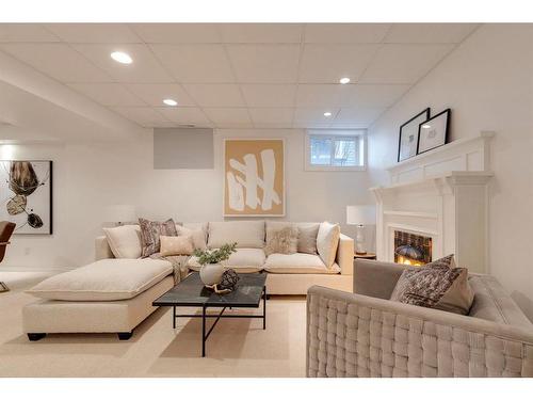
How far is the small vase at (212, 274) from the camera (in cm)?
221.3
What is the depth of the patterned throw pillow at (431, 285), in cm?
111.8
